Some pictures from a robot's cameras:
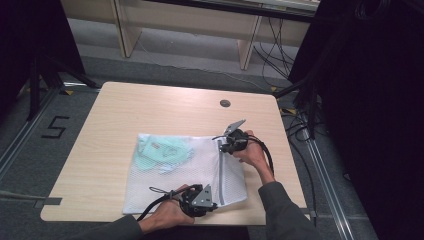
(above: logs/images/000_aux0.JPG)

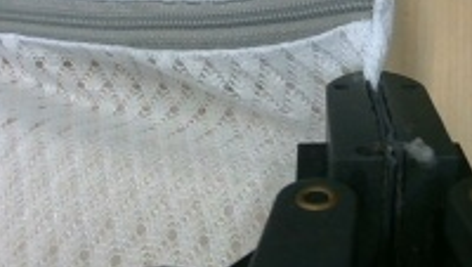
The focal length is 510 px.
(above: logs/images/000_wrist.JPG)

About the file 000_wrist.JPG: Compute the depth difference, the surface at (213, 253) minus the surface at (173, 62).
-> -2.4 cm
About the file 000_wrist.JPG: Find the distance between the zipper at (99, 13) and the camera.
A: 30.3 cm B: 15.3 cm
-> B
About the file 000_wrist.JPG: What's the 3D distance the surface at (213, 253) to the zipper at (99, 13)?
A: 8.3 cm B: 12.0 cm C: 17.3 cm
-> A
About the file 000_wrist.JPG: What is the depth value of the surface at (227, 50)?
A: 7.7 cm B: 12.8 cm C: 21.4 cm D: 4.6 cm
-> B
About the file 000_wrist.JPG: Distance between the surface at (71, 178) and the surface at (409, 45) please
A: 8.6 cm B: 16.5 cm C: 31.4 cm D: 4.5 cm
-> A
